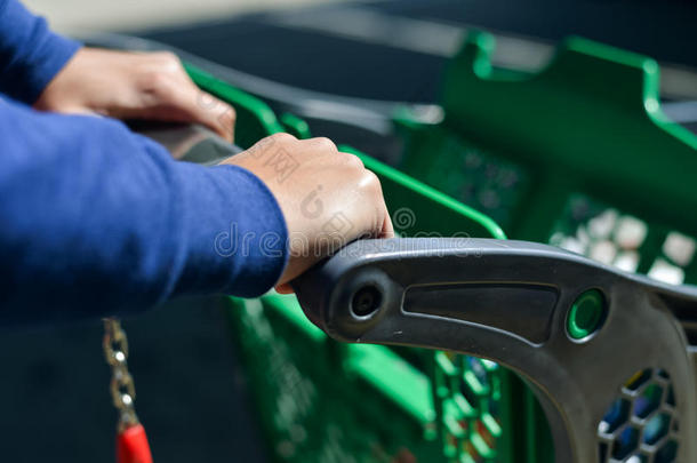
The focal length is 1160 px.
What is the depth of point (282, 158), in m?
0.651
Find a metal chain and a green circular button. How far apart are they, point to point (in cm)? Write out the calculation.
Metal chain: pixel (119, 373), depth ≈ 77.6 cm
Green circular button: pixel (586, 314), depth ≈ 71.4 cm
Gap in the image plane ≈ 30.2 cm
Depth gap = 77.6 - 71.4 = 6.2 cm
Total distance = sqrt(gap in the image plane^2 + depth gap^2) = sqrt(30.2^2 + 6.2^2) = 30.8 cm
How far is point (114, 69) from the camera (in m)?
0.854
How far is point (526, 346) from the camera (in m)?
0.685
